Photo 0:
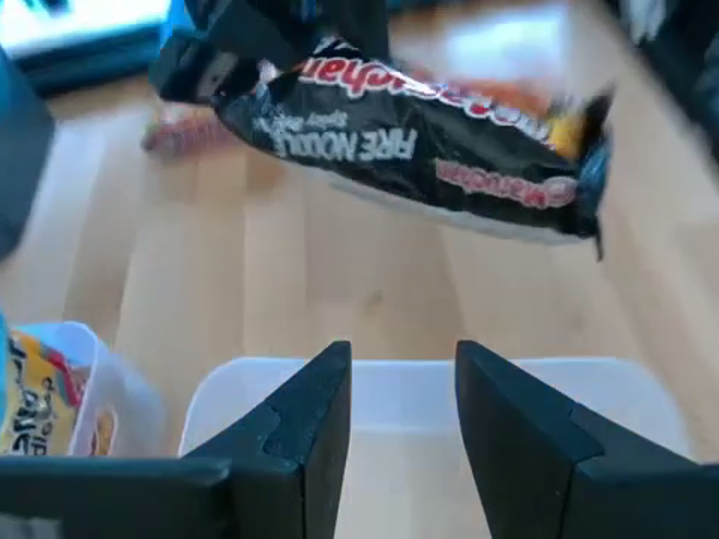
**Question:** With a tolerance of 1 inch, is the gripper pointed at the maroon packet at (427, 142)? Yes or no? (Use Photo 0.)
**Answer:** no

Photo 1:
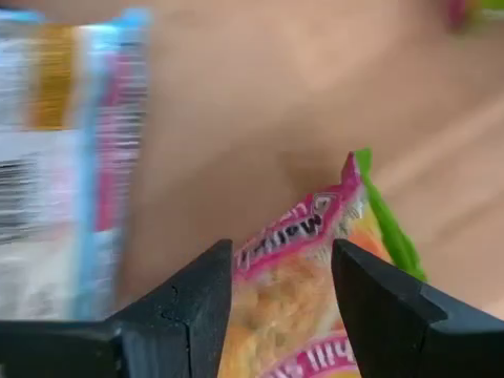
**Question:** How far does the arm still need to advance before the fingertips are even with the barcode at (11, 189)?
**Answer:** 1.2 inches

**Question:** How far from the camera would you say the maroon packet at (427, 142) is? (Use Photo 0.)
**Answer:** 6.7 inches

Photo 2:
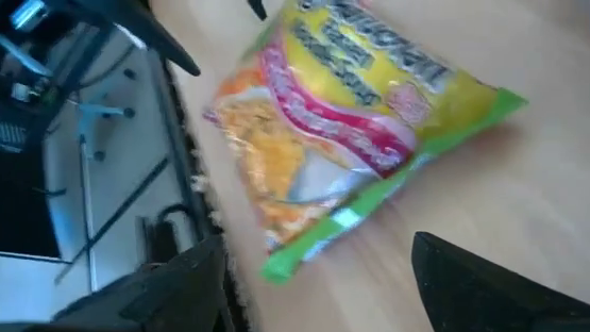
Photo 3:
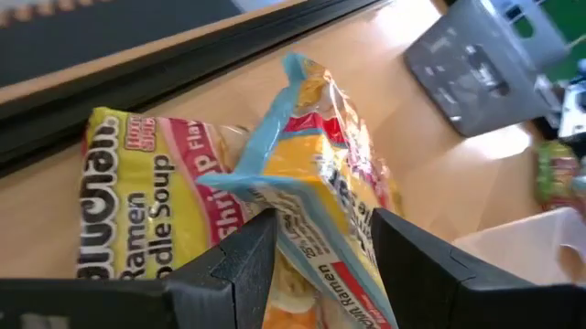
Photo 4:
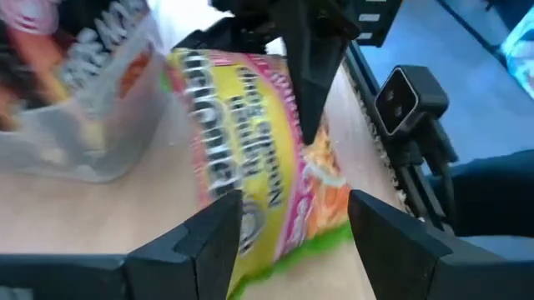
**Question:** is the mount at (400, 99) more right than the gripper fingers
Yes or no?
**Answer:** yes

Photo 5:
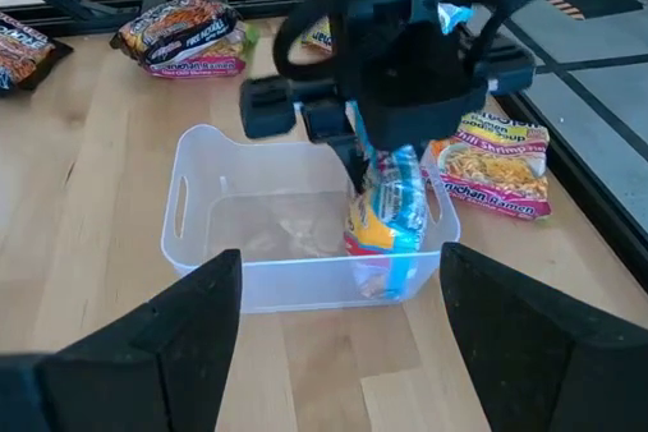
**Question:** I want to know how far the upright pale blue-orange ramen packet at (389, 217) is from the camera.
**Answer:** 10.7 inches

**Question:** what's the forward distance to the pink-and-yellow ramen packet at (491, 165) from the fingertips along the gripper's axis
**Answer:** 10.3 inches

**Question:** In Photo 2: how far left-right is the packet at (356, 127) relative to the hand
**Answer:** right by 0.7 inches

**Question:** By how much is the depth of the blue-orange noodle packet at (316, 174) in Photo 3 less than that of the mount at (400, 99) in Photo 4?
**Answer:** 4.2 inches

